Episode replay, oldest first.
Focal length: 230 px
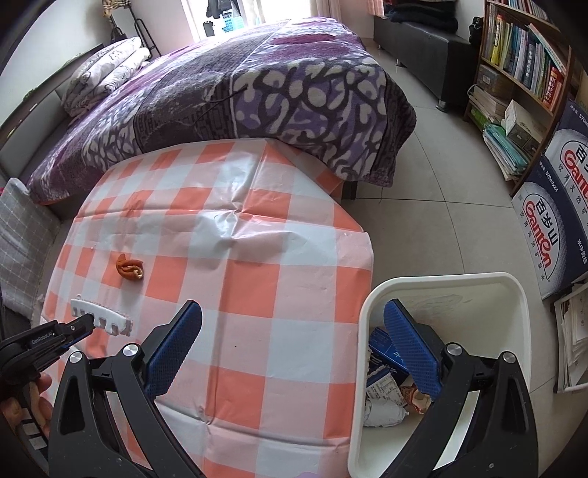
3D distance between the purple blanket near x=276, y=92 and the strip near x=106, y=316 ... 39.6 centimetres
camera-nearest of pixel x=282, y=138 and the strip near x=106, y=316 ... The strip near x=106, y=316
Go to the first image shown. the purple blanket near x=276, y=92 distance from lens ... 32.5 centimetres
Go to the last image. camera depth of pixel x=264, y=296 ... 21.2 centimetres
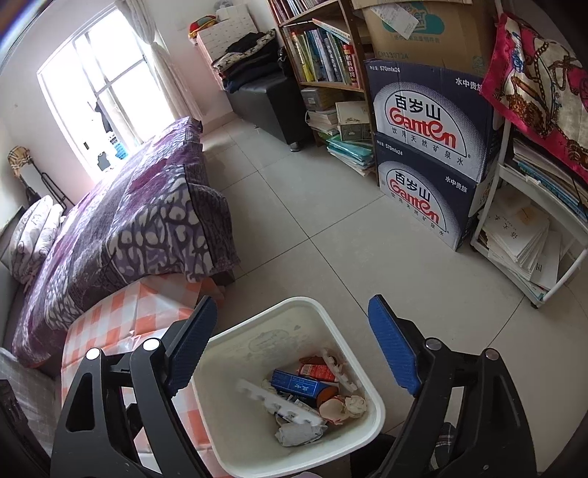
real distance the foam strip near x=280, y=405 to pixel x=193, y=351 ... 41.6 centimetres
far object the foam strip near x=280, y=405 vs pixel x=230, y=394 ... The foam strip near x=280, y=405
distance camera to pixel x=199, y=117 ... 188.0 centimetres
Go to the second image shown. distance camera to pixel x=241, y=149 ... 142.9 centimetres
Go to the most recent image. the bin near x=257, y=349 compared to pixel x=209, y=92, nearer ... The bin near x=257, y=349
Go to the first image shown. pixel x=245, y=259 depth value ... 23.2 centimetres
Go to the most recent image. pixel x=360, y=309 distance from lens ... 53.1 centimetres
